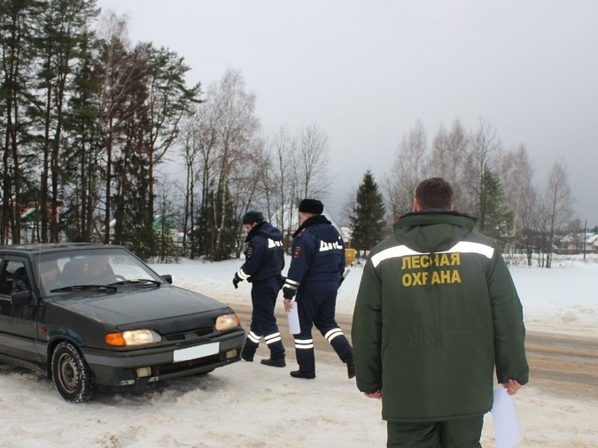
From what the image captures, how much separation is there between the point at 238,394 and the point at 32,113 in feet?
90.5

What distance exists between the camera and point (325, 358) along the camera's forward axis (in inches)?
297

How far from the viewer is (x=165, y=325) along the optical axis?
5.24 m

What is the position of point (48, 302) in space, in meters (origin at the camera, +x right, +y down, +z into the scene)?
(-2.51, 0.79, 5.61)

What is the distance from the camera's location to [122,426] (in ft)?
15.2

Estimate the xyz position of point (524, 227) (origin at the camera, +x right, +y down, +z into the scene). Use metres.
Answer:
(20.98, 0.38, 52.72)

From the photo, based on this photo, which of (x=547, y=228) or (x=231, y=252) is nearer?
(x=231, y=252)

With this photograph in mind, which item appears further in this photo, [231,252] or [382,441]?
[231,252]

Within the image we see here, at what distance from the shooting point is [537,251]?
52020 mm

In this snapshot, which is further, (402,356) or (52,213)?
(52,213)

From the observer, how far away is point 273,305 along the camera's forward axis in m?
7.03

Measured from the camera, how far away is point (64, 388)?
5382 millimetres

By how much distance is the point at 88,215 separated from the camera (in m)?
31.9

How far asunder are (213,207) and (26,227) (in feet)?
41.1

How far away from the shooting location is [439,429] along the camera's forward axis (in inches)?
108

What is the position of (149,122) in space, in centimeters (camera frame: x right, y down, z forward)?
(-977, -662, 3671)

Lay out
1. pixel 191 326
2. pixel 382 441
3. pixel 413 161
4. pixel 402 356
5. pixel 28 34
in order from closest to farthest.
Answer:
pixel 402 356
pixel 382 441
pixel 191 326
pixel 28 34
pixel 413 161

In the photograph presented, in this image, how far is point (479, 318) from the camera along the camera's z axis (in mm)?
2661

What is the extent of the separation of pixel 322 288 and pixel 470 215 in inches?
137

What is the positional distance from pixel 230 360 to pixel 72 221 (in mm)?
30600

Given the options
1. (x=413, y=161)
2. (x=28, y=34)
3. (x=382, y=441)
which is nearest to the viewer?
(x=382, y=441)

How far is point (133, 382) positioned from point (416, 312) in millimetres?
3266

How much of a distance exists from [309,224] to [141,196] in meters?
33.4
